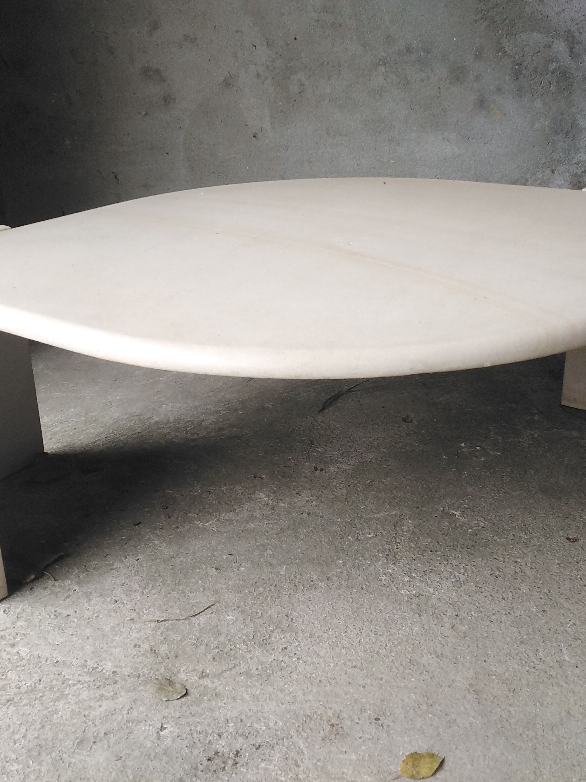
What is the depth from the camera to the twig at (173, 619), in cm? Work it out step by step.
Edge pixels: (129, 621), (216, 603)
Actual span across the line of sight ≈ 10.8 cm
Apparent span = sqrt((216 - 129)^2 + (621 - 603)^2) = 89 px
Focal length ≈ 780 px
Depth = focal length * actual span / apparent span = 780 * 10.8 / 89 = 94.7 cm
